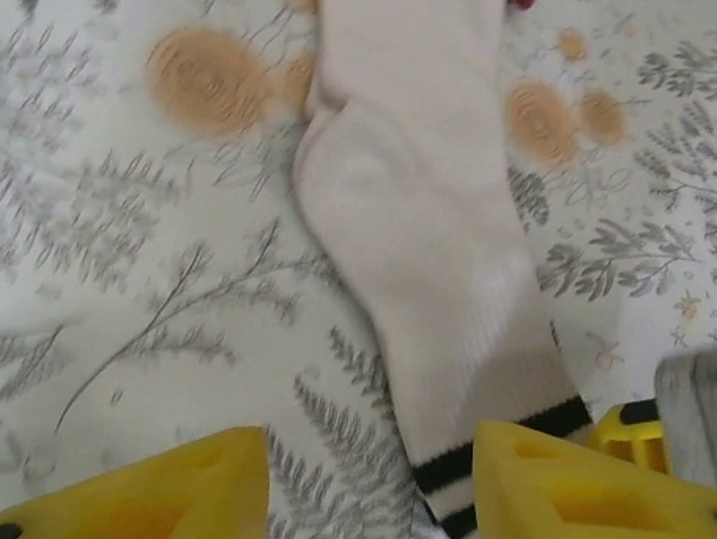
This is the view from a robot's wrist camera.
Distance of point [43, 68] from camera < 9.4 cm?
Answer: No.
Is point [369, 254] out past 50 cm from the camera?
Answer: No.
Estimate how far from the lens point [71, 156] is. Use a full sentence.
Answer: Point [71, 156] is at a depth of 17.6 cm.
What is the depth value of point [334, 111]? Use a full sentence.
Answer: Seen from the camera, point [334, 111] lies at a depth of 22.1 cm.
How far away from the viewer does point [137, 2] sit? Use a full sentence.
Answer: In this image, the depth of point [137, 2] is roughly 19.5 cm.
